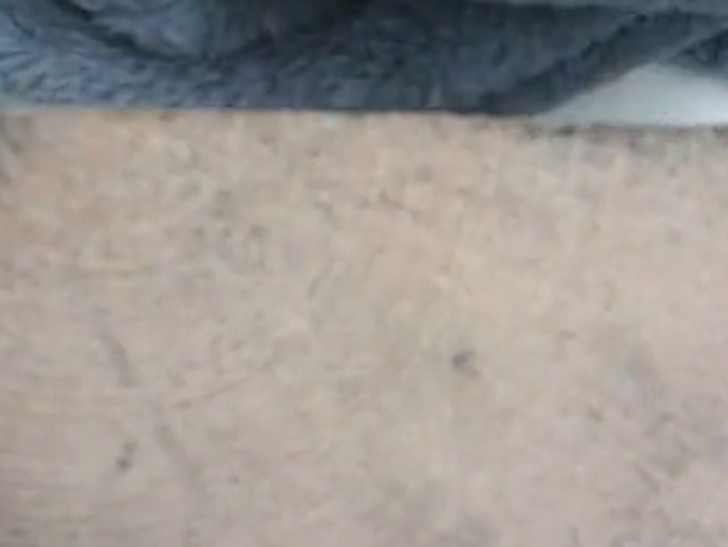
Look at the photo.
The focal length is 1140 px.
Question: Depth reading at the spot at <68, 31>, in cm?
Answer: That's 15.9 cm.

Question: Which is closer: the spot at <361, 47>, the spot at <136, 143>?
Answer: Looks like the spot at <136, 143>.

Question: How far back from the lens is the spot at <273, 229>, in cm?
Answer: That's 9.1 cm.

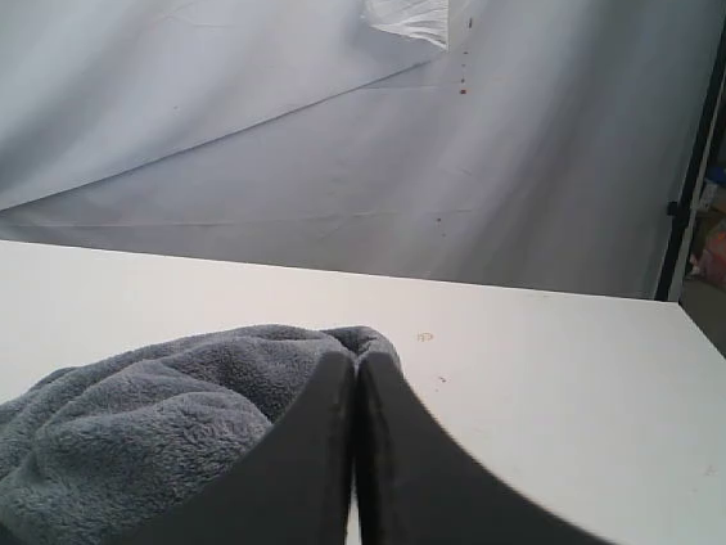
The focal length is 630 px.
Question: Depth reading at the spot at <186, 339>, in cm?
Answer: That's 44.3 cm.

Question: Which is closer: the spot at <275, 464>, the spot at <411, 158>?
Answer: Looks like the spot at <275, 464>.

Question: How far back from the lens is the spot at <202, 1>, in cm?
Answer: That's 110.1 cm.

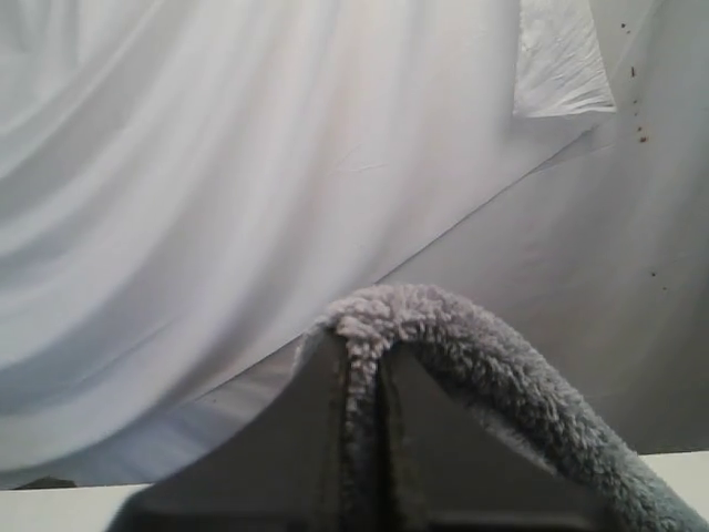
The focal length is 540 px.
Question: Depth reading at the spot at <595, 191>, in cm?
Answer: That's 98.6 cm.

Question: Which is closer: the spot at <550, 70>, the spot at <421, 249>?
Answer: Looks like the spot at <550, 70>.

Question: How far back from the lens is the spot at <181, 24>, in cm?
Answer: That's 96.8 cm.

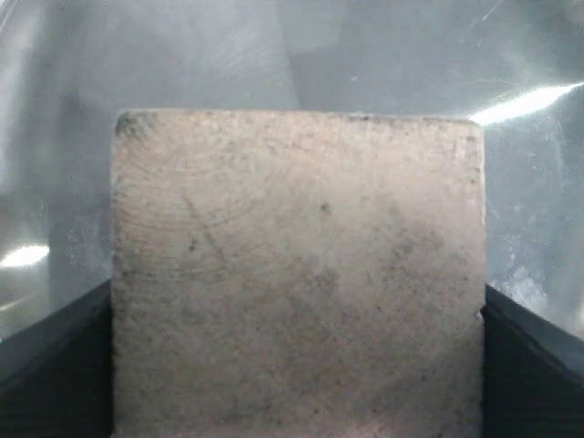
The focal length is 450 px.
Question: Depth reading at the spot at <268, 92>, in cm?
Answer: That's 18.5 cm.

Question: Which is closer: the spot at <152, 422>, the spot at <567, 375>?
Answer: Looks like the spot at <567, 375>.

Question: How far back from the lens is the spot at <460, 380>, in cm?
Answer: That's 9.4 cm.

